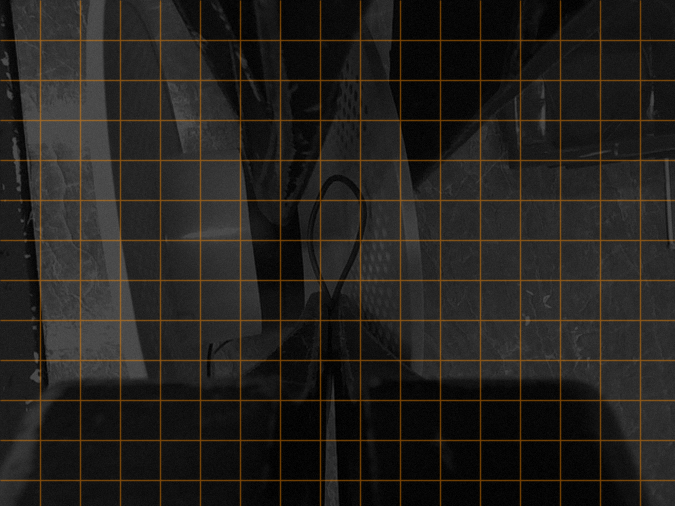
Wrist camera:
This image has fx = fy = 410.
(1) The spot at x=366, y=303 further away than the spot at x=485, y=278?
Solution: Nope
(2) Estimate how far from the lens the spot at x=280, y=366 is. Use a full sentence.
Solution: The z-distance from the camera to the spot at x=280, y=366 is 8.5 cm.
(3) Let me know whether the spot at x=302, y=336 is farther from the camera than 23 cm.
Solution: Nope
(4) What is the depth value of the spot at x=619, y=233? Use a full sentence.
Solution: The range from the camera to the spot at x=619, y=233 is 36.0 cm.
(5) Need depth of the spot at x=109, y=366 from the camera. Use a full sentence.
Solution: The range from the camera to the spot at x=109, y=366 is 26.3 cm.
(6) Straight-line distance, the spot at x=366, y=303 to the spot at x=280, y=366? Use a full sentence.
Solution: The straight-line distance between the spot at x=366, y=303 and the spot at x=280, y=366 is 5.0 cm.
